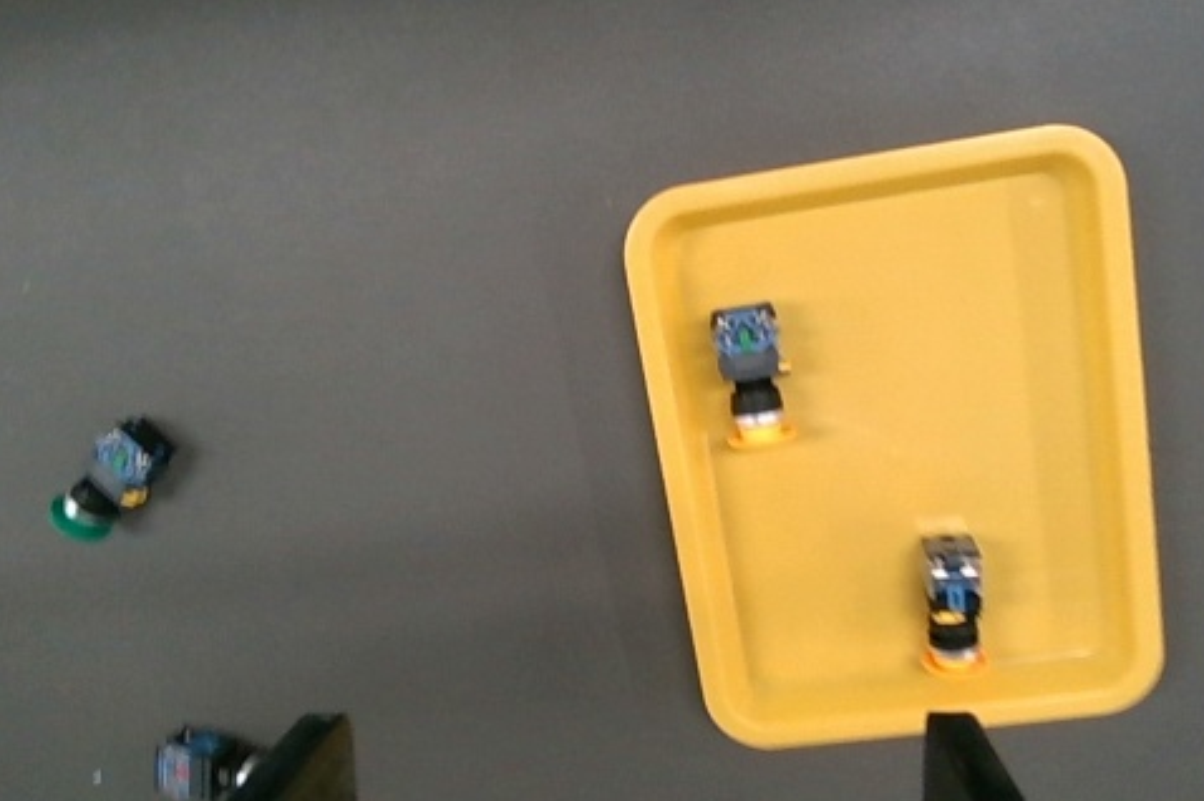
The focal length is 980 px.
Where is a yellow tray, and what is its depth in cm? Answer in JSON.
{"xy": [948, 285], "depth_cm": 54.3}
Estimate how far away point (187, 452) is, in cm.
61.6
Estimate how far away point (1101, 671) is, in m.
0.567
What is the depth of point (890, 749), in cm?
60.8
